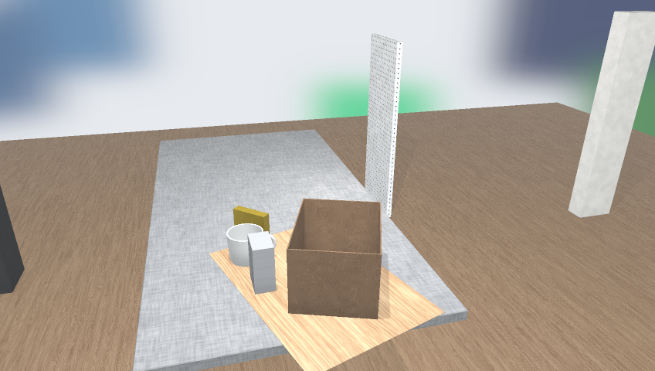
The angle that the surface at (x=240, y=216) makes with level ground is 90 degrees.
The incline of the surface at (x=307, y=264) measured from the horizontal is 90 degrees.
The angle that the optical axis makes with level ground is 24 degrees.
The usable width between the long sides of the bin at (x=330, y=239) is 8 in.
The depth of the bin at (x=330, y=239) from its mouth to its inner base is 7 in.
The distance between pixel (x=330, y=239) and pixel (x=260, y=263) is 9 in.
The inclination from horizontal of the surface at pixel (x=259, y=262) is 90 degrees.
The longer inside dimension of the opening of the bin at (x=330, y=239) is 10 in.
